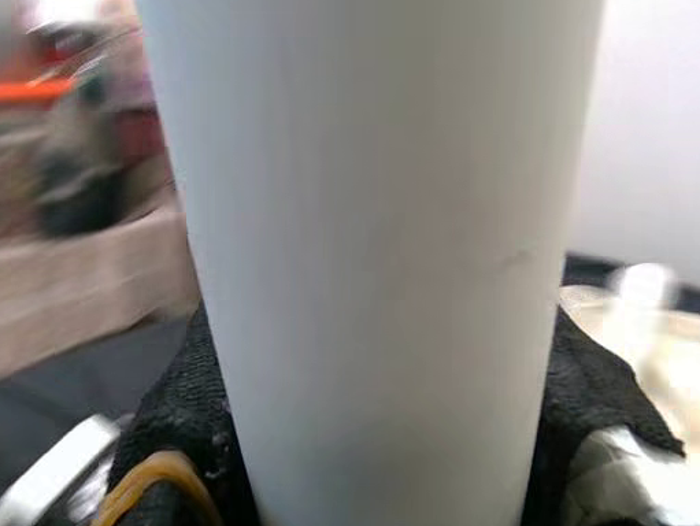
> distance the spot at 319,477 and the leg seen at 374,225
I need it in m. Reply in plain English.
Roughly 0.033 m in a straight line.
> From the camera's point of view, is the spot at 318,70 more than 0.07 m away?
Nope
